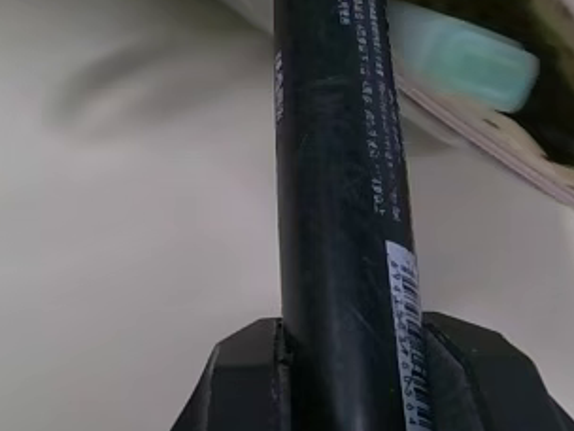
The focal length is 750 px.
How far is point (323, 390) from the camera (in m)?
0.086
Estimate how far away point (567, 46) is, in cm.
15.6
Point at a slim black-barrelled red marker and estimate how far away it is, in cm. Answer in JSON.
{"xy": [340, 208], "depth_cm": 9.6}
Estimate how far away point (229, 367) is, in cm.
8.0
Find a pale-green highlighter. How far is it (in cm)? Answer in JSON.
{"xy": [457, 57], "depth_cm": 15.7}
